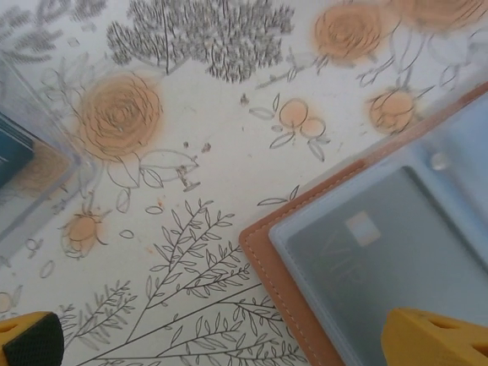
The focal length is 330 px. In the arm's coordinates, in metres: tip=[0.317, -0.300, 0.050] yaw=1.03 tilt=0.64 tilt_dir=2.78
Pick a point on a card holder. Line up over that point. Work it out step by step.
Card holder: at (440, 185)
Spot straight below the gripper: (234, 309)
Error right in the picture: about 0.078 m
Error up in the picture: about 0.045 m
Picture right, in the arm's axes = (cos(yaw), sin(yaw)) = (cos(1.03), sin(1.03)) = (0.515, 0.857)
Picture up, in the arm's axes = (-sin(yaw), cos(yaw)) = (-0.857, 0.515)
Move = error right * picture right + error up * picture up = 0.078 * (0.515, 0.857) + 0.045 * (-0.857, 0.515) = (0.002, 0.090) m
New position = tip + move = (0.317, -0.300) + (0.002, 0.090) = (0.319, -0.210) m
Length of the move = sqrt(0.002^2 + 0.090^2) = 0.090 m
Lined up to begin with (within 0.02 m)? 0.090 >= 0.02, so no
